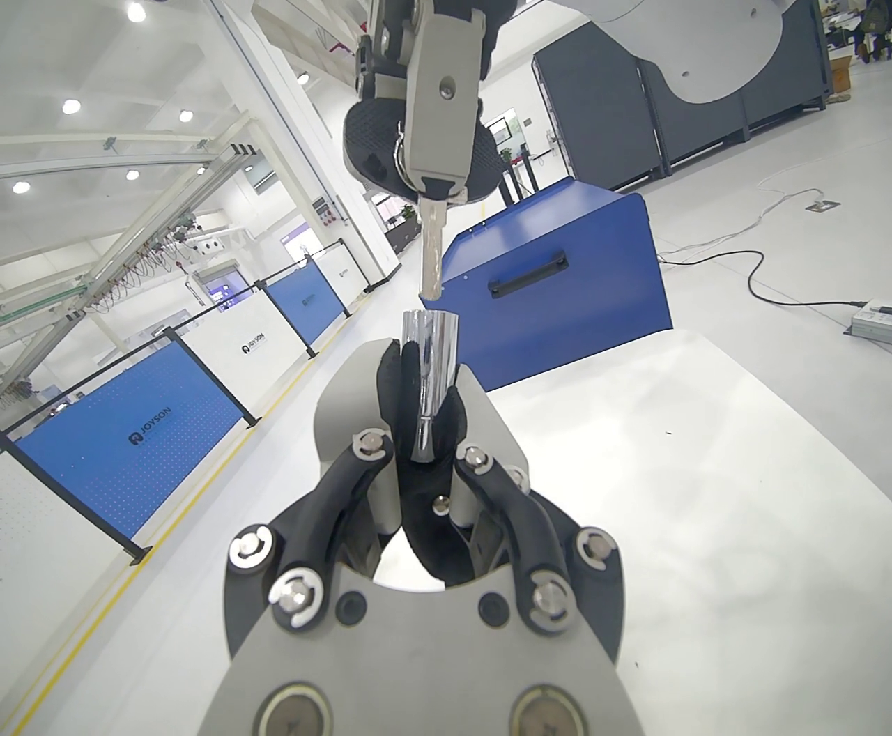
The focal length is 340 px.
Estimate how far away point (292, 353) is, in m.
4.257
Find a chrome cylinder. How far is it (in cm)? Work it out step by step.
Pixel: (435, 330)
Edges: (425, 461), (430, 311)
Size in pixels = √((430 - 425)² + (461 - 311)²) = 150 px
Physical size ≈ 4.8 cm
Distance = focal length × physical size / size in pixels = 340 × 4.8 / 150 = 10.9 cm
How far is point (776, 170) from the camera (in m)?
2.144
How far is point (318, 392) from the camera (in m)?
3.201
